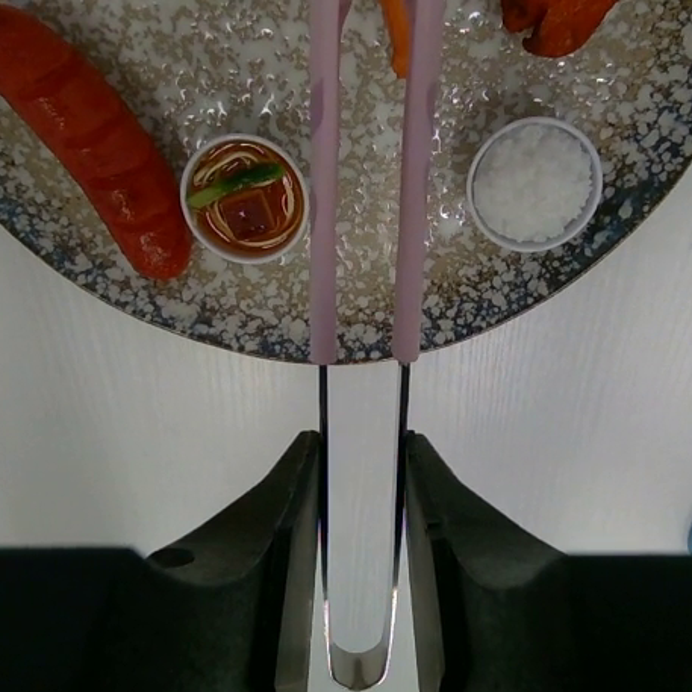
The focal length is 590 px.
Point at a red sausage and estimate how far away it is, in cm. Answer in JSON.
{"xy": [37, 71], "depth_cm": 17.5}
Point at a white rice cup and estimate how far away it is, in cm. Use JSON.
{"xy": [521, 246], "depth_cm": 19.9}
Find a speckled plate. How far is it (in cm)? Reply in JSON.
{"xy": [206, 68], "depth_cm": 19.4}
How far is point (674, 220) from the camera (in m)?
0.22
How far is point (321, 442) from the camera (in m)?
0.13
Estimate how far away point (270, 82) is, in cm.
19.6
